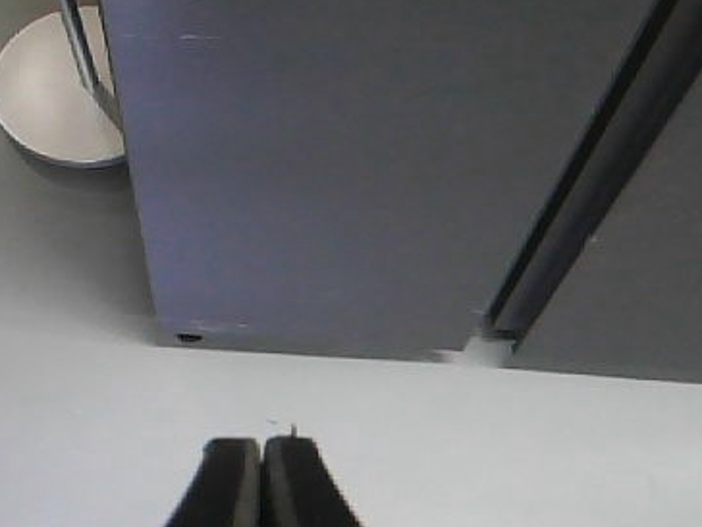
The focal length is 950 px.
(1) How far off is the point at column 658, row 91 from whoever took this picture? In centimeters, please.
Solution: 71.5 cm
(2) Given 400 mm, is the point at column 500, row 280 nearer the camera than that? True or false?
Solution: False
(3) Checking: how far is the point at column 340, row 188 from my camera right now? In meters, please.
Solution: 0.821 m
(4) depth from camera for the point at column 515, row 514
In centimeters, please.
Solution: 115.9 cm
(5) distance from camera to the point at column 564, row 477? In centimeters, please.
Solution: 117.6 cm
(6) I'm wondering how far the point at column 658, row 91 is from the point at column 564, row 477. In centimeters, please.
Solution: 59.8 cm
